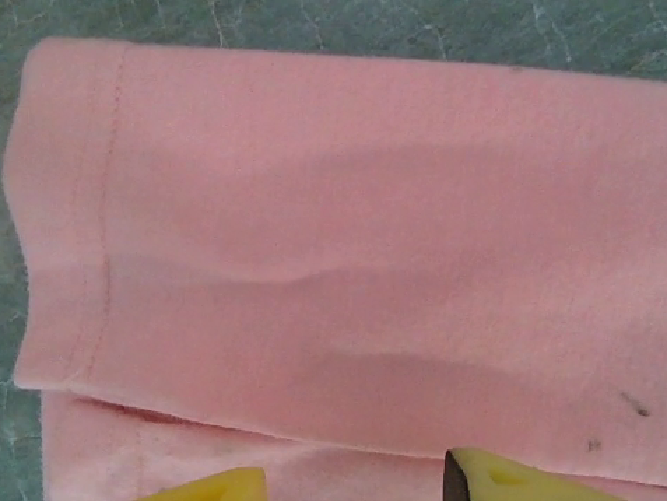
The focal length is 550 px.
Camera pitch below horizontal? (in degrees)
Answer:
79
